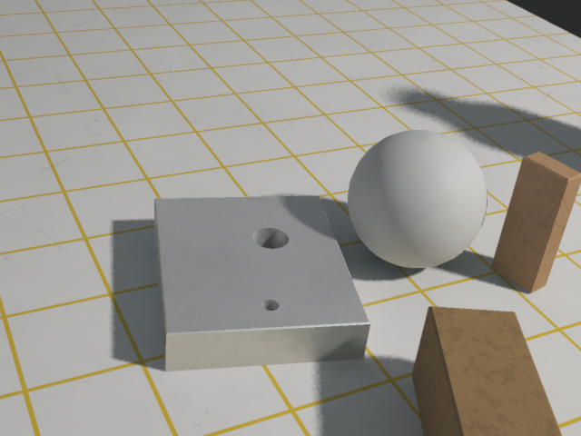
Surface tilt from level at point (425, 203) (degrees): 63
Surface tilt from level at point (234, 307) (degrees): 0
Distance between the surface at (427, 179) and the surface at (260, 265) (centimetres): 7.1
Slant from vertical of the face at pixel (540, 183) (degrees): 0
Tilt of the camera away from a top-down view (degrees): 57
